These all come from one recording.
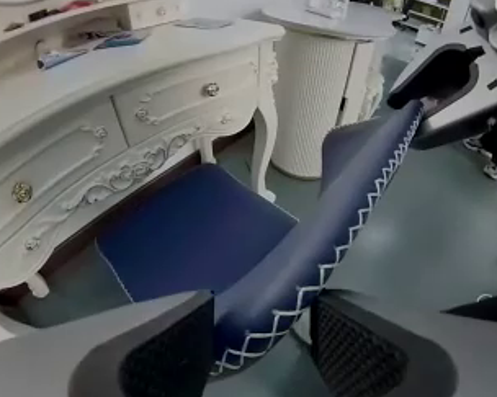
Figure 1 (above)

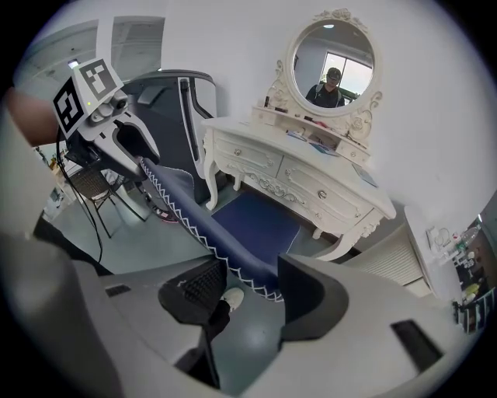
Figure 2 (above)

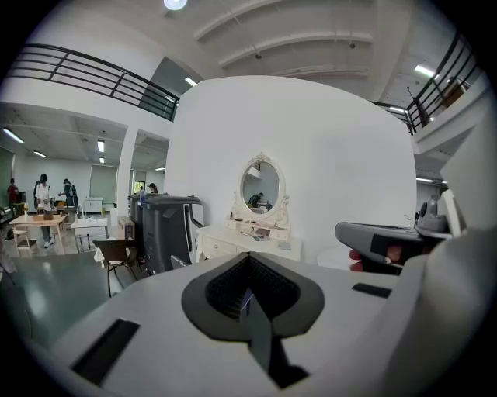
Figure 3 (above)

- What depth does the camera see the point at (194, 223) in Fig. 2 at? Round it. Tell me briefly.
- The depth is 4 in.
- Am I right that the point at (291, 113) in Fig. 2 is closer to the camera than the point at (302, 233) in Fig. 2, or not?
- yes
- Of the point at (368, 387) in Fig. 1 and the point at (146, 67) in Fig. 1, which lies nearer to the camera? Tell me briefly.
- The nearer one is the point at (368, 387) in Fig. 1.
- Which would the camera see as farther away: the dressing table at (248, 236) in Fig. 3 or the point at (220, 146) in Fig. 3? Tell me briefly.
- It's the point at (220, 146) in Fig. 3.
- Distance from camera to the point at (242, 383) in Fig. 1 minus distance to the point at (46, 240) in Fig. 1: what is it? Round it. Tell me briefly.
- The point at (242, 383) in Fig. 1 is farther by 13 in.
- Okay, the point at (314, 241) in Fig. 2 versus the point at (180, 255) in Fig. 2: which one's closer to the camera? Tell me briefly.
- It's the point at (180, 255) in Fig. 2.
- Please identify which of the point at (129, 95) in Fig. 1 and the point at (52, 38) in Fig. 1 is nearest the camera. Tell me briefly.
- The point at (129, 95) in Fig. 1, by the look of it.
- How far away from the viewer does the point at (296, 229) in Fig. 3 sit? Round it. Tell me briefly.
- I'd say 42 in.
